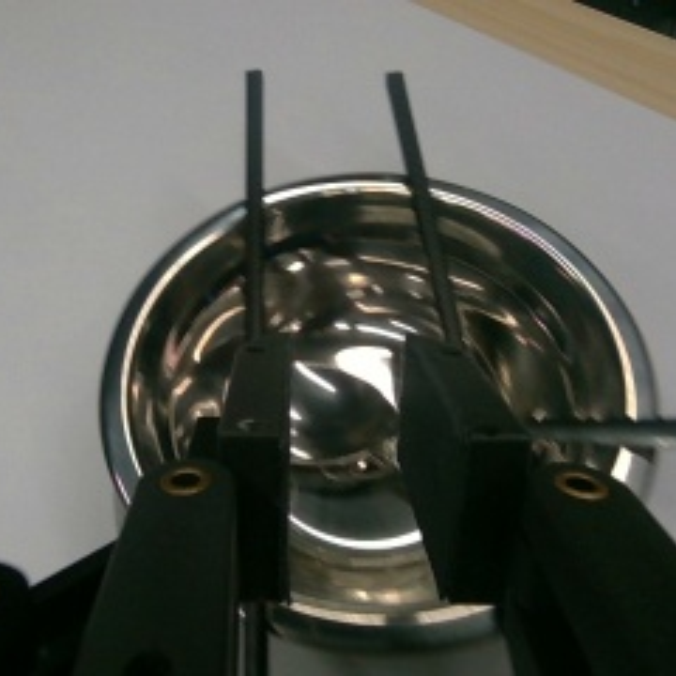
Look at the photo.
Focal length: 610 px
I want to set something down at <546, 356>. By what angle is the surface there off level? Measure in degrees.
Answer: 62 deg
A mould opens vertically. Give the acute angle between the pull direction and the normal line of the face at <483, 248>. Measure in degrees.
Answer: 60 deg
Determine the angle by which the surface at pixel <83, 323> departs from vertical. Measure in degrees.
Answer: 90 deg
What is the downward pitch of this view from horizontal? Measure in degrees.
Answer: 56 deg
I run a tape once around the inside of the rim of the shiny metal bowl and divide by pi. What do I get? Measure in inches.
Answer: 5 inches
